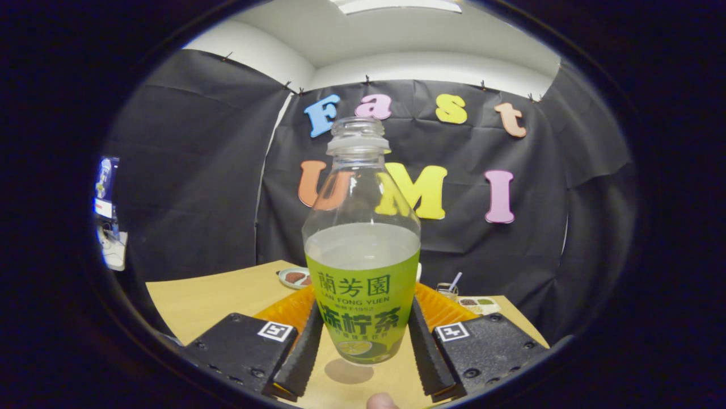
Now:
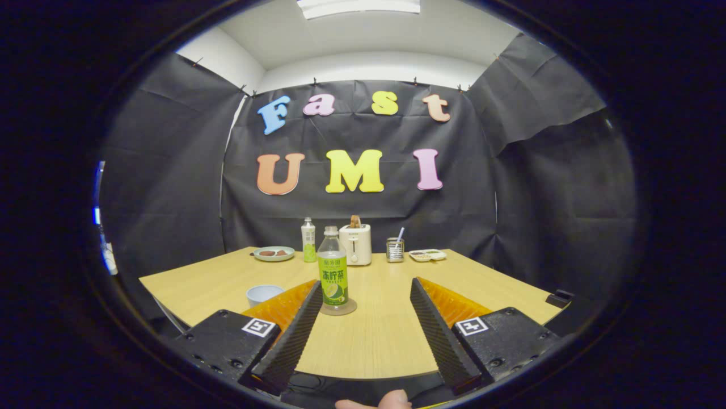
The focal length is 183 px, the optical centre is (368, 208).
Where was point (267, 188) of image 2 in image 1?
[309, 200]
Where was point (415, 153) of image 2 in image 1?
[487, 175]
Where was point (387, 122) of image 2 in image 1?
[454, 132]
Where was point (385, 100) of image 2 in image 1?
[452, 105]
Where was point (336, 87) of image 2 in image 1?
[392, 86]
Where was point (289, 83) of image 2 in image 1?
[340, 81]
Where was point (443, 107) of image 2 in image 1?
[518, 118]
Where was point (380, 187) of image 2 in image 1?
[440, 214]
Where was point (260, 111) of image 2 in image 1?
[306, 110]
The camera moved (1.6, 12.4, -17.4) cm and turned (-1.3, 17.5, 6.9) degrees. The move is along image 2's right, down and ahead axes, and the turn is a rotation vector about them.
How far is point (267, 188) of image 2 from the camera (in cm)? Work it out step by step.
Match in image 1: (309, 200)
Lens distortion: too large to triangulate
Estimated depth ≈ 99.2 cm
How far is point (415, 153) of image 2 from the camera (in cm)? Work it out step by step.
Match in image 1: (487, 175)
Lens distortion: too large to triangulate
Estimated depth ≈ 101.8 cm
